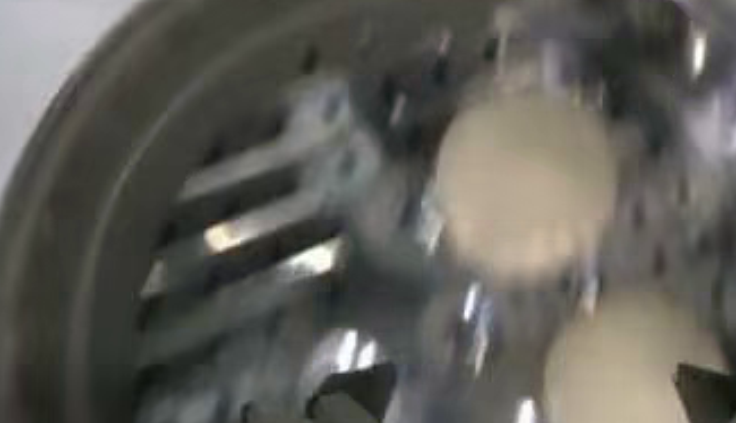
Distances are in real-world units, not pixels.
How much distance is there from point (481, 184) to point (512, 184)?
0.012 metres

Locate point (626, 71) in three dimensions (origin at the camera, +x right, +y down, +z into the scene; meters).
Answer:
(0.104, -0.057, 0.286)

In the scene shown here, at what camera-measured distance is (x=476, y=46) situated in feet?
0.966

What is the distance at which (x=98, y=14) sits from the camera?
46.9cm

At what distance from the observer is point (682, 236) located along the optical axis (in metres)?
0.283

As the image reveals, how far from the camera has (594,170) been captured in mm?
287

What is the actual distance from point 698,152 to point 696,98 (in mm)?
22

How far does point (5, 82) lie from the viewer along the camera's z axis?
0.460 meters

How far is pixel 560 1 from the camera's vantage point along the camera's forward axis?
0.919 ft

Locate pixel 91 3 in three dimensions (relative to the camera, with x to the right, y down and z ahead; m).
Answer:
(-0.159, -0.122, 0.468)

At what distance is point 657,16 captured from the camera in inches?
10.66

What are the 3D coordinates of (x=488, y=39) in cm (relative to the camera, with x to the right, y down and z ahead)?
(4.9, -6.9, 29.4)

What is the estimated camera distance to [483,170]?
28.8 cm

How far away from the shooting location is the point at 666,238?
28.4cm
